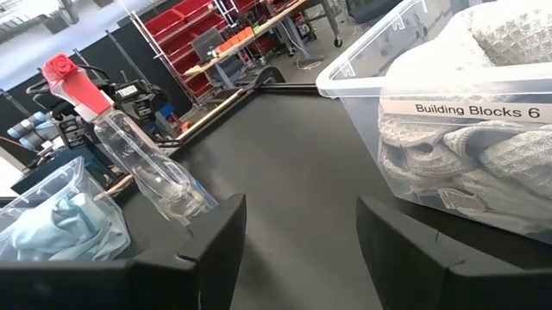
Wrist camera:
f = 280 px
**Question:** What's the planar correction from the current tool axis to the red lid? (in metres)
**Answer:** Left 0.196 m, then up 0.041 m.

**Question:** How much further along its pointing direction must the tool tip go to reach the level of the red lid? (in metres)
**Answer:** About 0.150 m.

